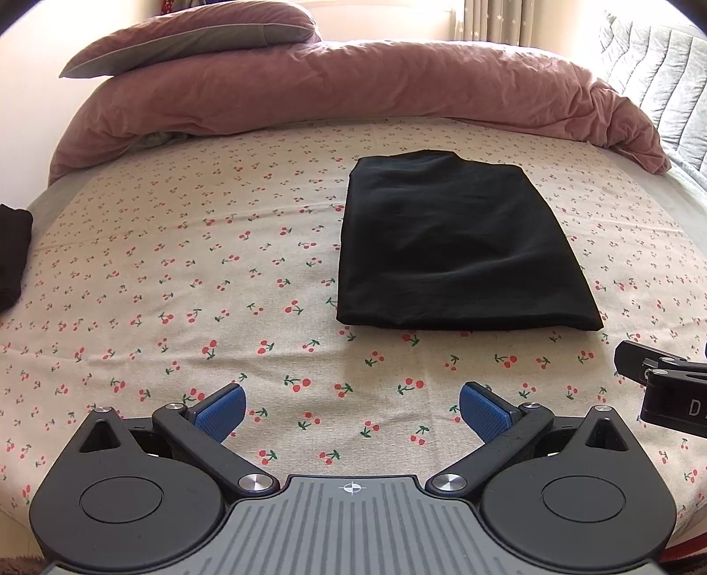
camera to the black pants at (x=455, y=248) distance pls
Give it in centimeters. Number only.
27.7
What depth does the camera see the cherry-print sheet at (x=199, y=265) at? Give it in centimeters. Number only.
31.4
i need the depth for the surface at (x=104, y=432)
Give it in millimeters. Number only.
71
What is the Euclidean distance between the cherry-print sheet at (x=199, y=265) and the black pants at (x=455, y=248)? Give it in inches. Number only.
9.8
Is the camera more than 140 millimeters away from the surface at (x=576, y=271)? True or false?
True
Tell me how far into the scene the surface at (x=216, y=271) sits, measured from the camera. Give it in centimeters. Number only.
30.6
